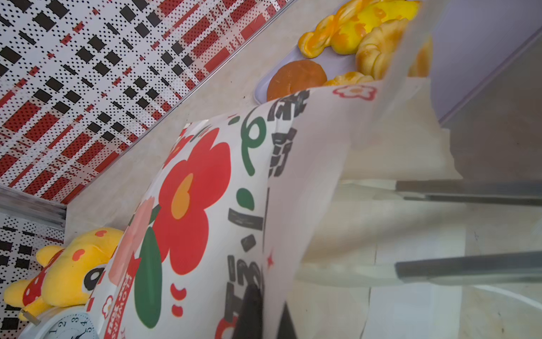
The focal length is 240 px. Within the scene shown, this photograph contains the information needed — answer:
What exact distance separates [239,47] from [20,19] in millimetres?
381

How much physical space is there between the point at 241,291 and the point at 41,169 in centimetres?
64.7

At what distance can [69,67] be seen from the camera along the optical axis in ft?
1.422

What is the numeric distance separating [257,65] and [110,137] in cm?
38.1

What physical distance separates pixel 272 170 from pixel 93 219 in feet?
1.728

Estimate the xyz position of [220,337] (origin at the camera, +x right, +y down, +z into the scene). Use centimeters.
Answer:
(-2.0, 6.3, 9.7)

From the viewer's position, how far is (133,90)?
1.691 ft

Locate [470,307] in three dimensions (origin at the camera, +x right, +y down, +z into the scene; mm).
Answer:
(160, 104, 201)

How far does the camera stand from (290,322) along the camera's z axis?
0.068 m

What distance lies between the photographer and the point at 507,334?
0.612 ft

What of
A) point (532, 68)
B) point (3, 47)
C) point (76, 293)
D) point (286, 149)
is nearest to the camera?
point (286, 149)

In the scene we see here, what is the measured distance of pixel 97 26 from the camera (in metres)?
0.419

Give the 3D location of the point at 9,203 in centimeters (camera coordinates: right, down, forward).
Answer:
(-55.5, 6.6, 48.7)

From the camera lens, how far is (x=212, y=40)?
539 millimetres

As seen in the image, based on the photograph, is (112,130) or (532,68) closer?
(532,68)

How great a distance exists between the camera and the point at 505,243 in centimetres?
20.8

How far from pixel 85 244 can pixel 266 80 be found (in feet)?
1.197

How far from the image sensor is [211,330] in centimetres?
10.1

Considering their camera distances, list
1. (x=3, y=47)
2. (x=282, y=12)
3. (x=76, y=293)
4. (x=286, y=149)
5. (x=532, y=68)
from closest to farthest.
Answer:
(x=286, y=149), (x=532, y=68), (x=76, y=293), (x=3, y=47), (x=282, y=12)

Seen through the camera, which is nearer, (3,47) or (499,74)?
(499,74)

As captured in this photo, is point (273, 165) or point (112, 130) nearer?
point (273, 165)

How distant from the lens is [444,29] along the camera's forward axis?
1.048 feet

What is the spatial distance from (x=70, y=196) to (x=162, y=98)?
0.328 metres
